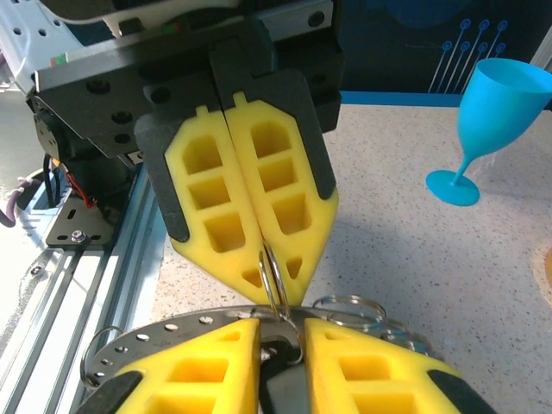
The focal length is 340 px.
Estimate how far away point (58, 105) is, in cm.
10.4
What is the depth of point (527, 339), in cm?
32.5
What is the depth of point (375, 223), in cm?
42.1
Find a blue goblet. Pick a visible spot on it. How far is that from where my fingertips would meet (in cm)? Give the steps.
Where the fingertips would meet: at (282, 335), depth ≈ 9.3 cm
Blue goblet: at (492, 108), depth ≈ 35.6 cm
Forward = object depth - fingertip depth = 35.6 - 9.3 = 26.3 cm
Right of the fingertips ≈ 22.8 cm
Down from the fingertips ≈ -14.4 cm
Total distance = √(forward² + right² + down²) = √(26.3² + 22.8² + (-14.4)²) = 37.7 cm
